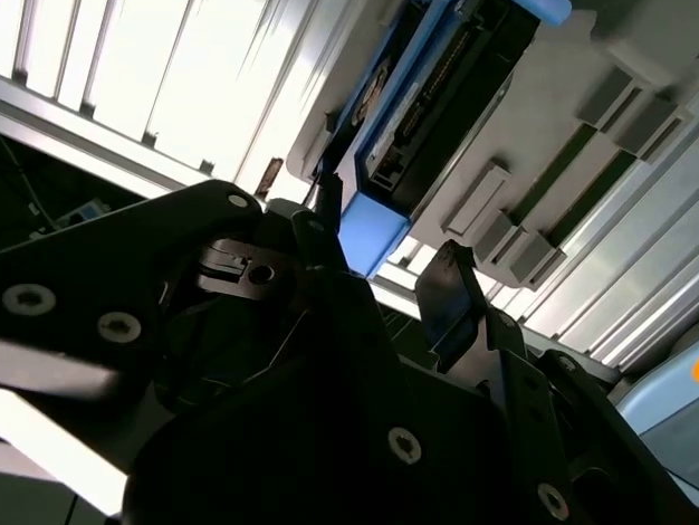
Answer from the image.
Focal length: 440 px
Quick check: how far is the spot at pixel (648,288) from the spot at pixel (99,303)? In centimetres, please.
41.1 centimetres
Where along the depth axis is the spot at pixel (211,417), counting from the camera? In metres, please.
0.064 metres
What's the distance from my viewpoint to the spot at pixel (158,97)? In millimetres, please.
274 millimetres
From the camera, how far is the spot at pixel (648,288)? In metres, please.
0.363 metres
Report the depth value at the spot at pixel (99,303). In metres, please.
0.066 metres
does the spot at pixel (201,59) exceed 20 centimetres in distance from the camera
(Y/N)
Y
